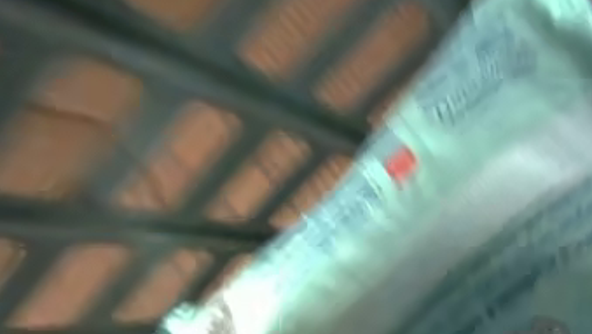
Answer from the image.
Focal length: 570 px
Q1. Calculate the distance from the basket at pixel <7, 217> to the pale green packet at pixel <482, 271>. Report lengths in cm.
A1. 8 centimetres

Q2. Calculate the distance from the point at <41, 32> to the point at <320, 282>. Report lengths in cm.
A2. 5 centimetres

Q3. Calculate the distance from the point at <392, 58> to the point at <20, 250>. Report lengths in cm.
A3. 8 centimetres

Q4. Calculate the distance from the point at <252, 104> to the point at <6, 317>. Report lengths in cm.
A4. 6 centimetres

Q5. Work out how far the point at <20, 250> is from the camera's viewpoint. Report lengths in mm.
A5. 105 millimetres

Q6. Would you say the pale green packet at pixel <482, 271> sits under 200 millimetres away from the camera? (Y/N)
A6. Y

